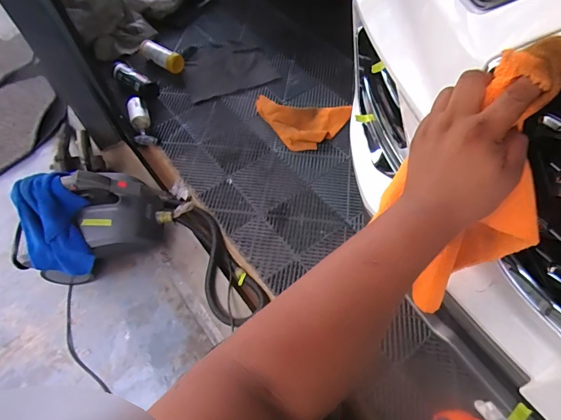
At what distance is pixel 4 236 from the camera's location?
1.252 m

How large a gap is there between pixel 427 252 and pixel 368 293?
6.9 centimetres

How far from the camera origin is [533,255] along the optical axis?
0.433 meters

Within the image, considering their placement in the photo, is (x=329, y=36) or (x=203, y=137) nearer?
(x=203, y=137)

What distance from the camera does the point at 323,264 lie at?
353mm

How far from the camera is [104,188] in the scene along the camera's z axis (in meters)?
1.006

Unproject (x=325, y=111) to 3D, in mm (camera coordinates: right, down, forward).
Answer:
(176, -382, 1449)

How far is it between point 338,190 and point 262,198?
0.860ft

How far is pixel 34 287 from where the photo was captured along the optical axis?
1.184m

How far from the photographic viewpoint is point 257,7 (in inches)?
79.82

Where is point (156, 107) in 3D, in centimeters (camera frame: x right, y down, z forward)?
(-52.1, -43.0, 157.0)

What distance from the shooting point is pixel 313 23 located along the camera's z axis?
1944mm

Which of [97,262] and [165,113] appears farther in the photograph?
[165,113]

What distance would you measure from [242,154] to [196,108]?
32.5 centimetres

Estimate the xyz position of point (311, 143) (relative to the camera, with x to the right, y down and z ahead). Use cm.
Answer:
(11.5, -24.7, 137.8)

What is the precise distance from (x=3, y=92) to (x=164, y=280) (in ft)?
3.958

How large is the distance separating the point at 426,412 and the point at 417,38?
0.842 metres

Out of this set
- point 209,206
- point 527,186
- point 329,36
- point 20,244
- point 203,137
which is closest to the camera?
point 527,186

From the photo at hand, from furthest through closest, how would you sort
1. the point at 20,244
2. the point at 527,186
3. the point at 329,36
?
1. the point at 329,36
2. the point at 20,244
3. the point at 527,186

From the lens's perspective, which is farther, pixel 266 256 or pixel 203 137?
pixel 203 137

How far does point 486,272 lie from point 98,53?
189.8cm

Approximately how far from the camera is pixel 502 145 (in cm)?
32.0

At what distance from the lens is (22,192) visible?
0.960 metres
